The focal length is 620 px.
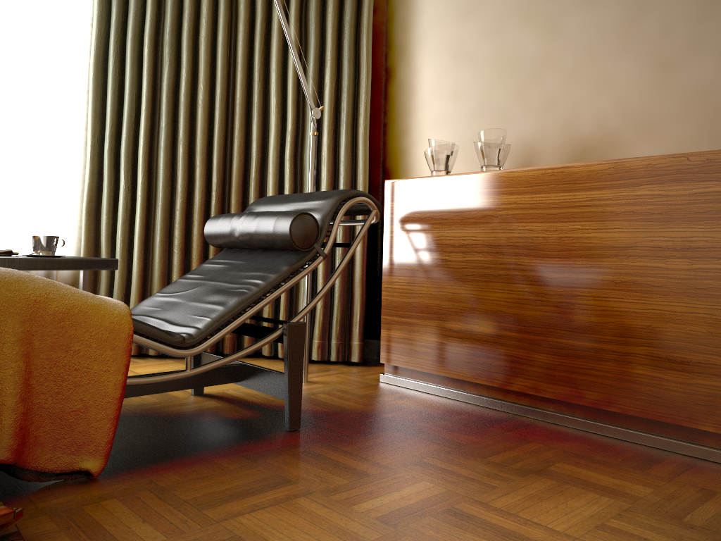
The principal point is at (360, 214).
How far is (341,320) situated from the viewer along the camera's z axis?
3.13 m

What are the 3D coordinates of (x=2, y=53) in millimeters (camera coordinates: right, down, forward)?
(-1766, -795, 3067)

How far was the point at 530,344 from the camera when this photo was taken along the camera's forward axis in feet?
7.26

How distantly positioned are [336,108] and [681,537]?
2.49 meters

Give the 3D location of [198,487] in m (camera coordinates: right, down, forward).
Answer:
(-0.39, 0.65, 1.48)

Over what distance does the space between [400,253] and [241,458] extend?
4.01ft

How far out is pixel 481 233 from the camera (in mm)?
2399

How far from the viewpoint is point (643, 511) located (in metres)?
1.41

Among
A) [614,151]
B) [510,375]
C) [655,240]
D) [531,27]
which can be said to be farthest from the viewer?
[531,27]

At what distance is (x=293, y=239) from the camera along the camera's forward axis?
204 cm

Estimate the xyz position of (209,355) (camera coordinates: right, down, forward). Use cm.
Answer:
(-57, 53, 235)

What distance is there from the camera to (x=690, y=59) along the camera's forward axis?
2.30 meters

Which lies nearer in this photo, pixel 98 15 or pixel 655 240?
pixel 655 240

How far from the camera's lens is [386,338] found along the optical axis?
8.96ft

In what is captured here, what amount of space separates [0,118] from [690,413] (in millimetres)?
3178

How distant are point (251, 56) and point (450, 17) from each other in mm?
1080

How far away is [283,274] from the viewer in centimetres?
200

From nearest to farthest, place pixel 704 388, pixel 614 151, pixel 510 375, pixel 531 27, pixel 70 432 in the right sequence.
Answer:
1. pixel 70 432
2. pixel 704 388
3. pixel 510 375
4. pixel 614 151
5. pixel 531 27

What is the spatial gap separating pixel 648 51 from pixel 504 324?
1200 millimetres

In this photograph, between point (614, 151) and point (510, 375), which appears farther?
point (614, 151)

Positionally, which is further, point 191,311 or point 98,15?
point 98,15

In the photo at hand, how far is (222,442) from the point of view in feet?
6.00

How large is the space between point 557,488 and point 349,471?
522mm
